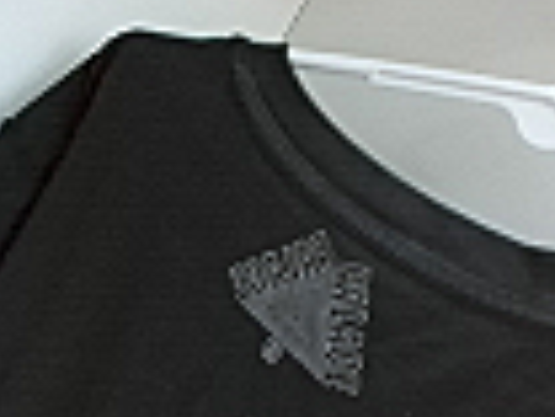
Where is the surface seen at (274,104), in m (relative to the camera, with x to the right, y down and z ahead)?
(-0.001, -0.054, 0.256)

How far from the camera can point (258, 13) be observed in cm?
43.6

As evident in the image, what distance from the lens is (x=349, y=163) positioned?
0.783 ft

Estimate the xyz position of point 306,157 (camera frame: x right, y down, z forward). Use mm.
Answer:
(15, -26, 246)

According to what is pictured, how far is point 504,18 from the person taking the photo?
12.98 inches

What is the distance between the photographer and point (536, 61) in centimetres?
31.3

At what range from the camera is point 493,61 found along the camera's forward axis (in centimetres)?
33.0

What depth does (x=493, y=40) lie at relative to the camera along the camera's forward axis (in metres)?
0.332

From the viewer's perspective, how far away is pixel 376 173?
0.234 m

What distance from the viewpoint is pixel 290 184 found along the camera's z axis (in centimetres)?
24.3

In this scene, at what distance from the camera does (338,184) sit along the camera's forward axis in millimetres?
237

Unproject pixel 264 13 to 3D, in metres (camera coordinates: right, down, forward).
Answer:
(-0.011, -0.173, 0.438)
